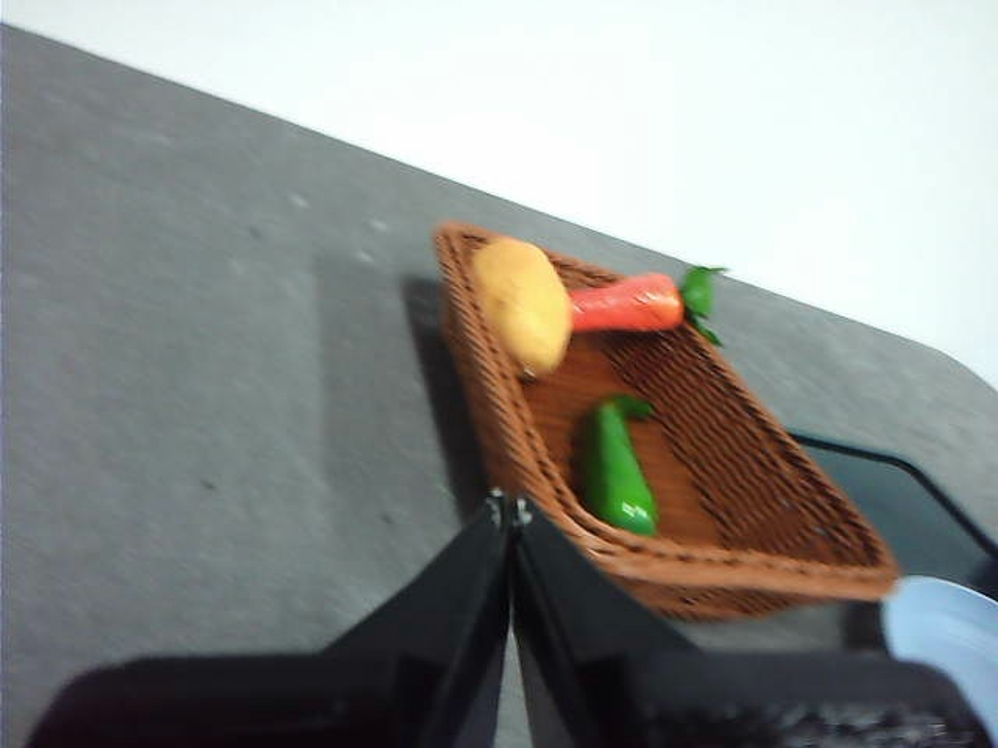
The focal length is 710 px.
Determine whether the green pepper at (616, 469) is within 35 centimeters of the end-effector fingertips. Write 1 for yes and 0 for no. 1
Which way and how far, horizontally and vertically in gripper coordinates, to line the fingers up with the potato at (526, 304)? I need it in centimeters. Aligning the claw with the potato at (526, 304) in gripper coordinates takes 0.9 centimeters to the right and 2.9 centimeters down.
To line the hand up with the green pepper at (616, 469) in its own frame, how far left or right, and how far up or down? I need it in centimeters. The sideways and vertical offset from the gripper's axis to the green pepper at (616, 469) is 5.0 centimeters to the right and 8.7 centimeters down.
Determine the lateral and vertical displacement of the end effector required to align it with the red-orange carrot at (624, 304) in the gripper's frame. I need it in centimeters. Move 7.7 centimeters to the right and 5.0 centimeters down.
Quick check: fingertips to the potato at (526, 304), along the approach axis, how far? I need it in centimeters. Still 26.8 centimeters.
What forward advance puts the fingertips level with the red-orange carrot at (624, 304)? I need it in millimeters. Roughly 347 millimeters ahead of the tips.
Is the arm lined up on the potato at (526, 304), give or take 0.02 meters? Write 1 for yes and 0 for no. 0
